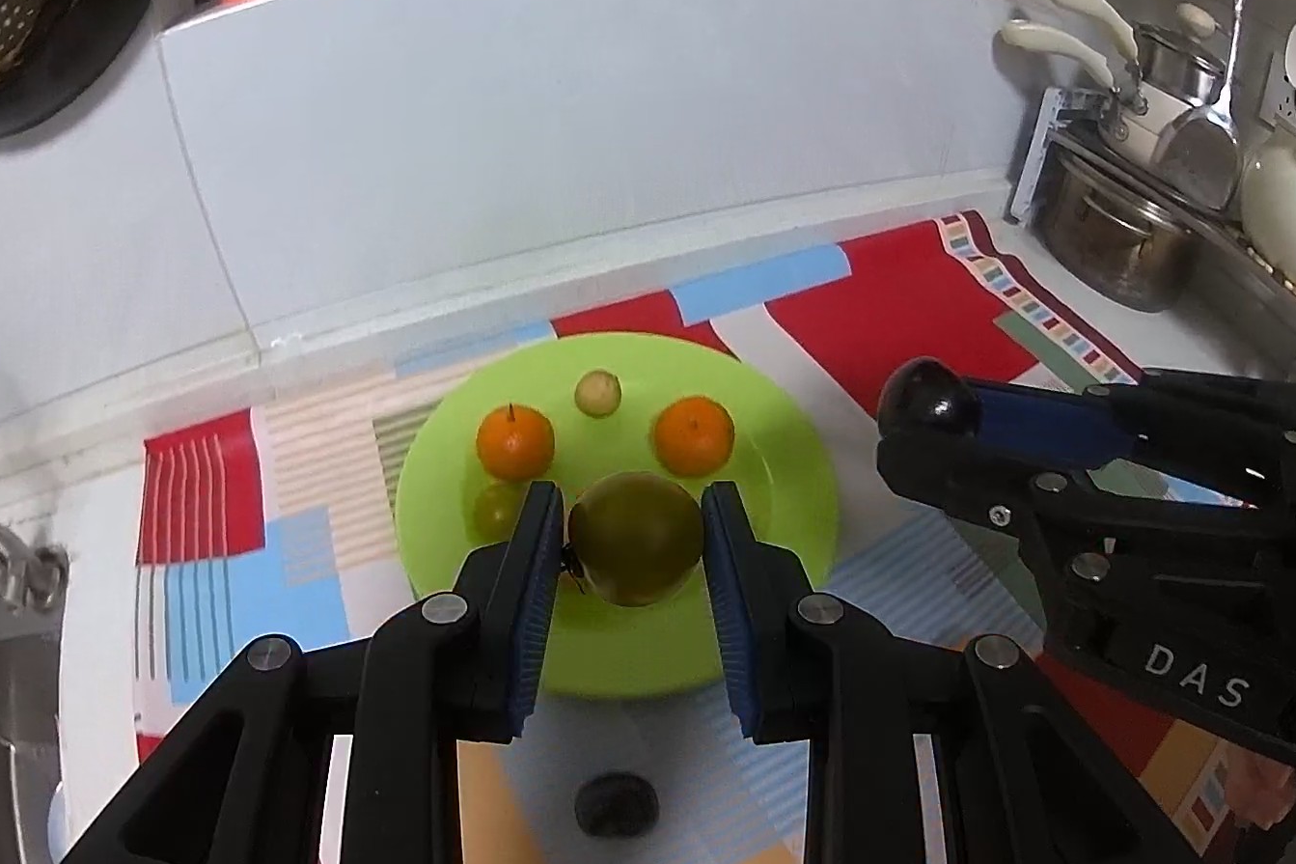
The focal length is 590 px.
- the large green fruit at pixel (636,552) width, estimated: 1.0 inches
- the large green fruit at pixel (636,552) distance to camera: 4.2 inches
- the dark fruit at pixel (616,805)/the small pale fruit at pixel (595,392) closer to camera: the dark fruit
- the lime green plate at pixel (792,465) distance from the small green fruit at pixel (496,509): 5.9 inches
